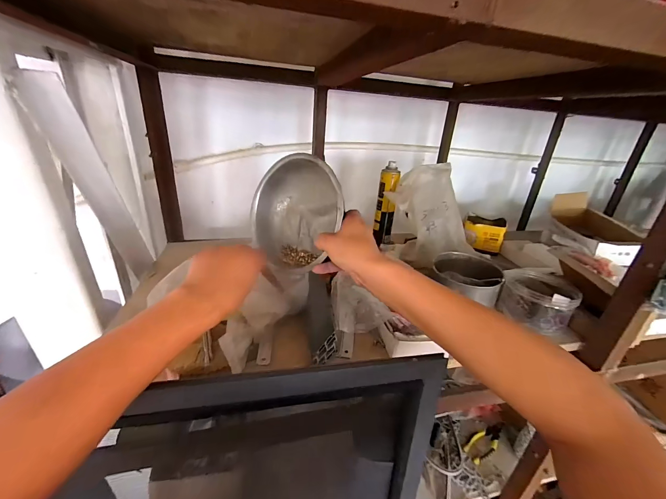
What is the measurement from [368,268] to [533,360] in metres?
0.169

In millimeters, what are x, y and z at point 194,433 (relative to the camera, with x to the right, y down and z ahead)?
(-322, 428, 664)

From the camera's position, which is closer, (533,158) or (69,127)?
(69,127)

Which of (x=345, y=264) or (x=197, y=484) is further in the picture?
(x=197, y=484)

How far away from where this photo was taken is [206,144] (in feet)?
2.777

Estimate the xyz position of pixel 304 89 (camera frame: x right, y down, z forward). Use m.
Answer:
(-0.084, -0.474, 0.843)

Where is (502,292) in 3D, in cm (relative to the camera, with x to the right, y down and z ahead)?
(34.0, 8.7, 57.0)

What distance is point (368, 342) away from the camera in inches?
18.27

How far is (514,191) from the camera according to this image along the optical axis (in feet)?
3.791

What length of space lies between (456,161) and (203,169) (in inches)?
38.50

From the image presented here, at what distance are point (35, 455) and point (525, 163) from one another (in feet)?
4.565

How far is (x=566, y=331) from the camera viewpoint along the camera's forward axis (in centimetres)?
50.8

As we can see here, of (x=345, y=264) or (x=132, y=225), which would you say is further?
(x=132, y=225)

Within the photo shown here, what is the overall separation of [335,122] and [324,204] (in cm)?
54.9

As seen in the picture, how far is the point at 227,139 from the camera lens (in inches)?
34.17

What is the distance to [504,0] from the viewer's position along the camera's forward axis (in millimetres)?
207

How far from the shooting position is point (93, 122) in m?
0.691

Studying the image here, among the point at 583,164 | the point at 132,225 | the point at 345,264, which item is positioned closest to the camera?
the point at 345,264

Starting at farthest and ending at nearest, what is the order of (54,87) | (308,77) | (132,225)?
1. (308,77)
2. (132,225)
3. (54,87)

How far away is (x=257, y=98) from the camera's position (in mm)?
844

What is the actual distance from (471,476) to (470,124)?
3.969 ft

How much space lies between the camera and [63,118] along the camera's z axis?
412 millimetres

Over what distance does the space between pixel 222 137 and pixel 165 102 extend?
16.1 centimetres
